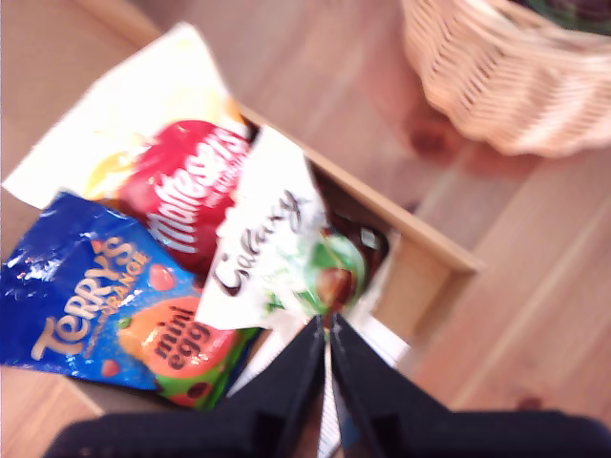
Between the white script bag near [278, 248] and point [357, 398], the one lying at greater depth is the white script bag near [278, 248].
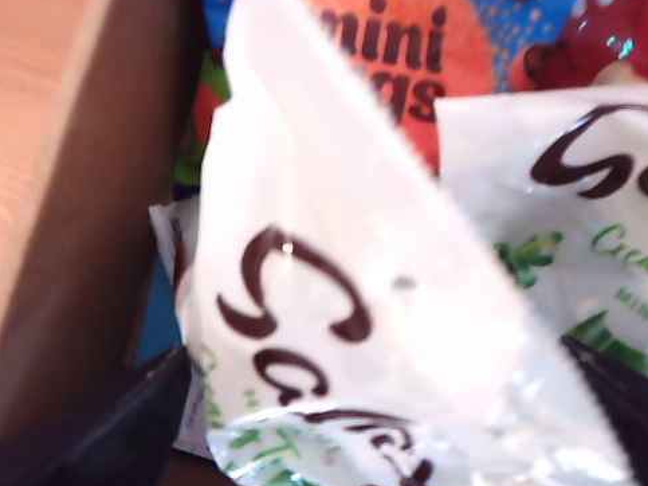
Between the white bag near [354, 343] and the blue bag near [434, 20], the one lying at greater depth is the blue bag.
